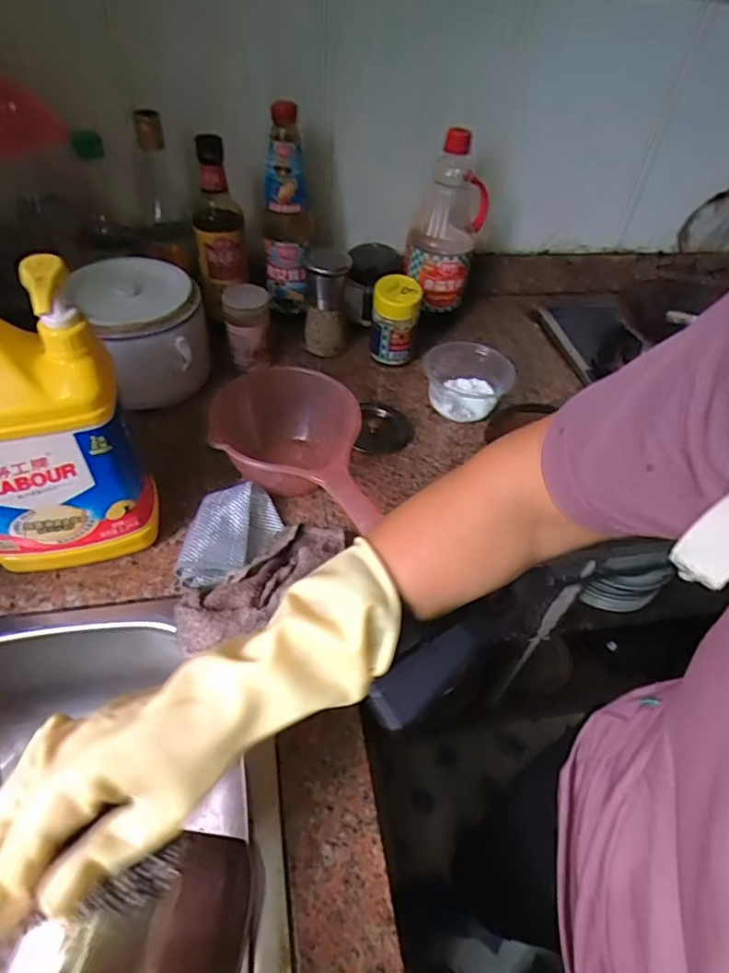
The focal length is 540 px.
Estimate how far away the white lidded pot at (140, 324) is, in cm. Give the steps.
Edge pixels: (139, 257), (139, 410)
Physical size: about 18.5 cm
Size in pixels = 410 - 257 = 153 px
Depth = focal length * physical size / size in pixels = 540 * 18.5 / 153 = 65.3 cm
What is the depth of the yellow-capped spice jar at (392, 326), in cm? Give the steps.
Edge pixels: (399, 274), (392, 367)
Physical size: about 12.9 cm
Size in pixels = sqrt((399 - 392)^2 + (367 - 274)^2) = 93 px
Depth = focal length * physical size / size in pixels = 540 * 12.9 / 93 = 74.9 cm
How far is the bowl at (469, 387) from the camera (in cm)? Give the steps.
Edge pixels: (424, 375), (516, 375)
Physical size: about 12.3 cm
Size in pixels = 516 - 424 = 92 px
Depth = focal length * physical size / size in pixels = 540 * 12.3 / 92 = 72.2 cm
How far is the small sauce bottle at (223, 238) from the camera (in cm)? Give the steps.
Edge pixels: (203, 133), (221, 320)
Physical size: about 24.3 cm
Size in pixels = sqrt((221 - 203)^2 + (320 - 133)^2) = 188 px
Depth = focal length * physical size / size in pixels = 540 * 24.3 / 188 = 69.8 cm
